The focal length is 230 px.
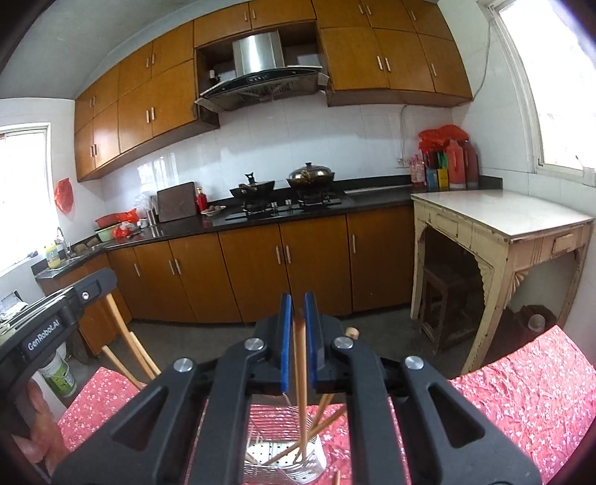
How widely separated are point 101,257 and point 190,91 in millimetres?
1443

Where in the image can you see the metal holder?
(287, 457)

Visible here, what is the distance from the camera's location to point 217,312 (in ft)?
4.872

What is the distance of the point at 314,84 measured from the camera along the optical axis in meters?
1.282

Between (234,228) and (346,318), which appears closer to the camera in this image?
(234,228)

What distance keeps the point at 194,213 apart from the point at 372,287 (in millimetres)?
1466

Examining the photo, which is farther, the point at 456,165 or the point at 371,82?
the point at 456,165

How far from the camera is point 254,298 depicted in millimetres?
1424

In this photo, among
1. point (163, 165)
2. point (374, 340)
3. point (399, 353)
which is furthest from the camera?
point (163, 165)

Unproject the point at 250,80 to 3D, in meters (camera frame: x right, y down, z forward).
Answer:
(-0.280, -0.981, 1.108)

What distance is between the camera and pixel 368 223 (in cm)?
121.8

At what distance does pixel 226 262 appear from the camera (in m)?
1.346

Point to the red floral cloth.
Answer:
(522, 392)

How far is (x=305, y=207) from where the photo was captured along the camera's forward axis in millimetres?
1319

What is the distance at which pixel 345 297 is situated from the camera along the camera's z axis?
1.389 m

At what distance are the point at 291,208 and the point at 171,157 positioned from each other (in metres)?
1.249

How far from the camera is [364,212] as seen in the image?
1.199 metres

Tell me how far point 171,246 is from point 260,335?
1.484 m

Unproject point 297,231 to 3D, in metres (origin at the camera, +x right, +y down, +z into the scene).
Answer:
(0.003, -0.067, 1.256)
